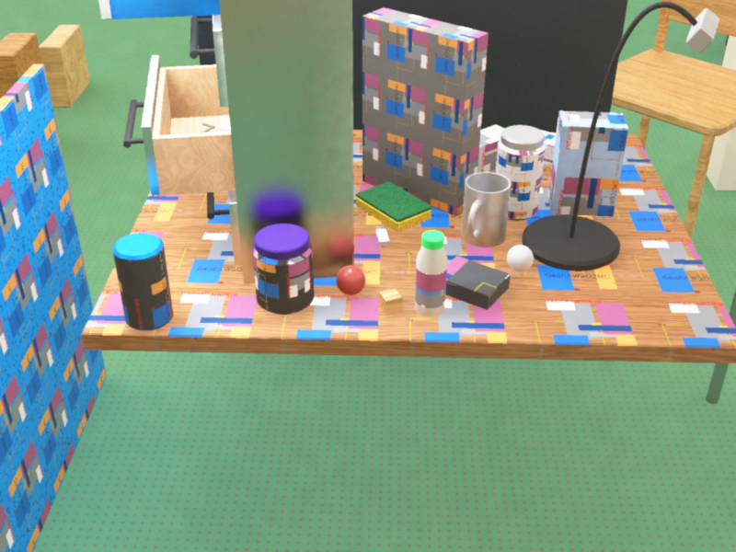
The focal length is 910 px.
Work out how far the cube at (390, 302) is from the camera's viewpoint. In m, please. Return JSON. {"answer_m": 1.27}
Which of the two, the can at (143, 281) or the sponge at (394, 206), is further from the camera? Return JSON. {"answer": "sponge"}
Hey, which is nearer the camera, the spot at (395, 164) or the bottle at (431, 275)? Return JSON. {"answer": "bottle at (431, 275)"}
